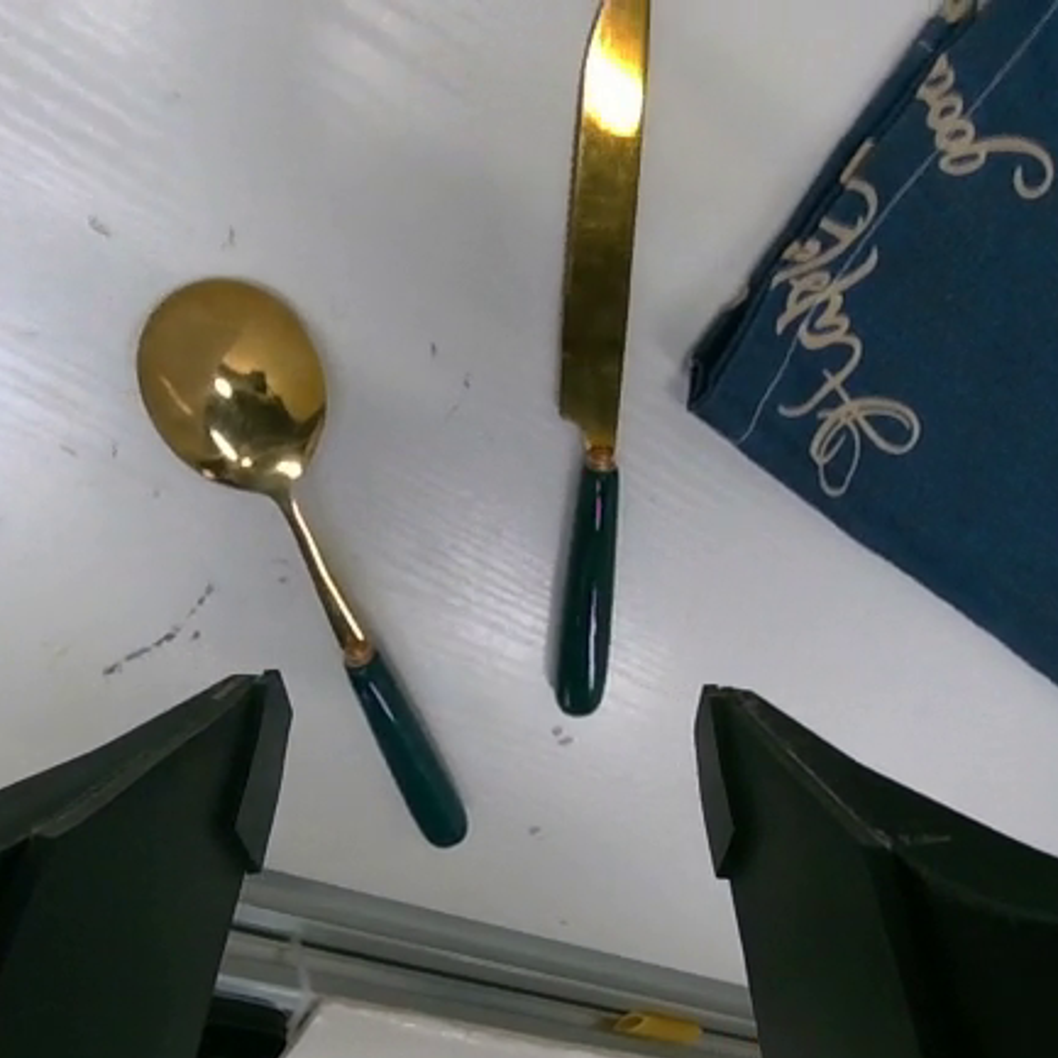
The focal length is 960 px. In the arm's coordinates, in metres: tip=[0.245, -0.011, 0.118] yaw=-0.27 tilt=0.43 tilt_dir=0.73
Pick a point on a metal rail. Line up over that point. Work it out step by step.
Metal rail: at (472, 944)
Going straight down, the gripper lands at: (396, 446)
Gap right in the picture ≈ 0.016 m
Gap up in the picture ≈ -0.198 m
Picture right, in the arm's axes = (cos(yaw), sin(yaw)) = (cos(-0.27), sin(-0.27)) = (0.964, -0.267)
Picture up, in the arm's axes = (-sin(yaw), cos(yaw)) = (0.267, 0.964)
Move = gap right × picture right + gap up × picture up = 0.016 × (0.964, -0.267) + (-0.198) × (0.267, 0.964) = (-0.037, -0.195) m
Target = tip + move = (0.245, -0.011) + (-0.037, -0.195) = (0.208, -0.206) m
Distance to move = √((-0.037)² + (-0.195)²) = 0.198 m
Lined up to begin with (within 0.02 m)? 0.198 ≥ 0.02, so no
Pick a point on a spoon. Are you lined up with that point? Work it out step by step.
Spoon: at (235, 404)
Going straight down, the gripper lands at: (396, 446)
Gap right in the picture ≈ -0.037 m
Gap up in the picture ≈ 0.016 m
Picture right, in the arm's axes = (cos(yaw), sin(yaw)) = (cos(-0.27), sin(-0.27)) = (0.964, -0.267)
Picture up, in the arm's axes = (-sin(yaw), cos(yaw)) = (0.267, 0.964)
Move = gap right × picture right + gap up × picture up = -0.037 × (0.964, -0.267) + 0.016 × (0.267, 0.964) = (-0.031, 0.025) m
Target = tip + move = (0.245, -0.011) + (-0.031, 0.025) = (0.214, 0.014) m
Distance to move = √((-0.031)² + 0.025²) = 0.040 m
Lined up (within 0.02 m)? 0.040 ≥ 0.02, so no
